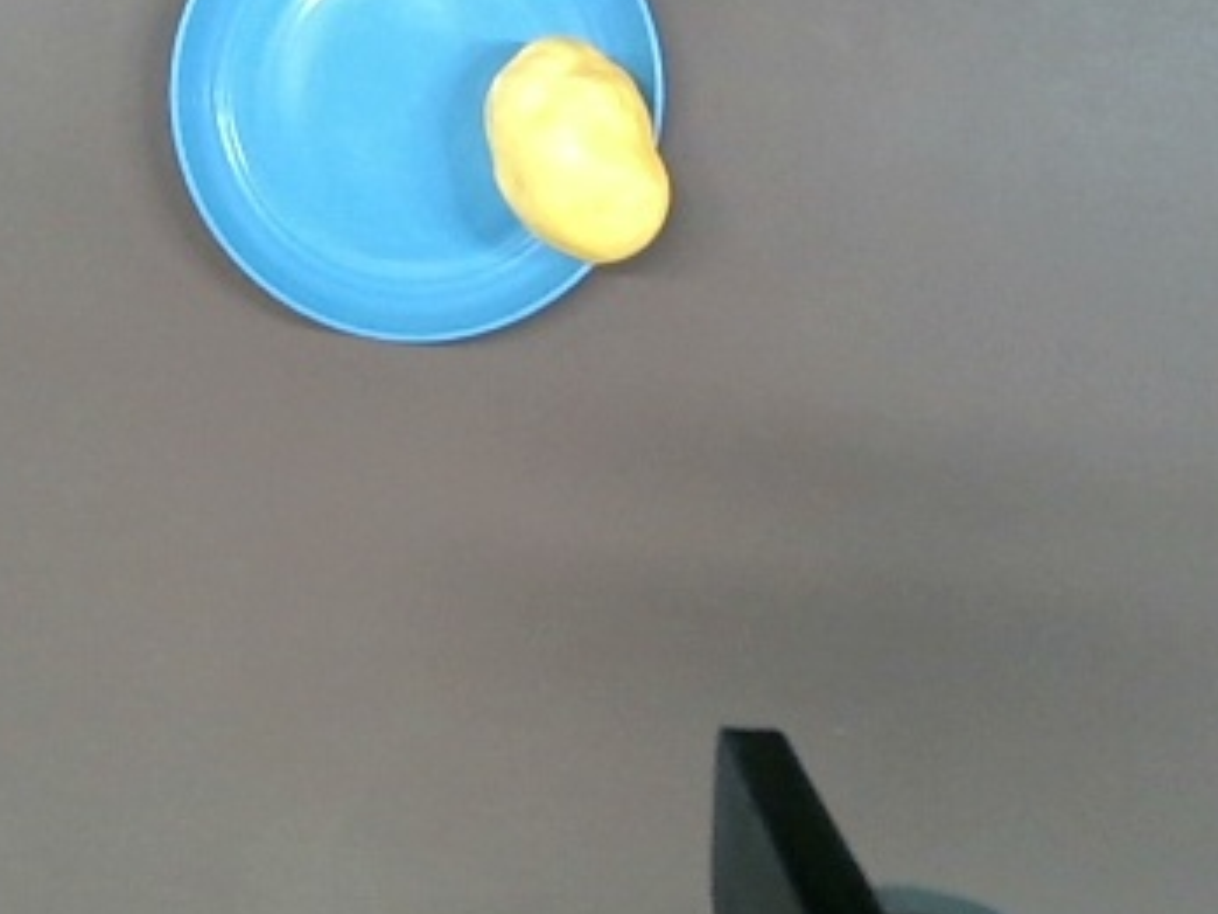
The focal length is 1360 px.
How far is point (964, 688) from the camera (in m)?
0.612
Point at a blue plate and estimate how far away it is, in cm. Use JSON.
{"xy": [358, 12], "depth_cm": 56.0}
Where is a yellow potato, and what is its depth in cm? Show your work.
Location: (568, 120)
Edge pixels: (545, 39), (604, 262)
Size in the image = sqrt((604 - 545)^2 + (262 - 39)^2) = 231 px
True size ≈ 9.0 cm
Depth = focal length * true size / size in the image = 1360 * 9.0 / 231 = 53.0 cm
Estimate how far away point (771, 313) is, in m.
0.587
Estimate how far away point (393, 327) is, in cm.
56.5
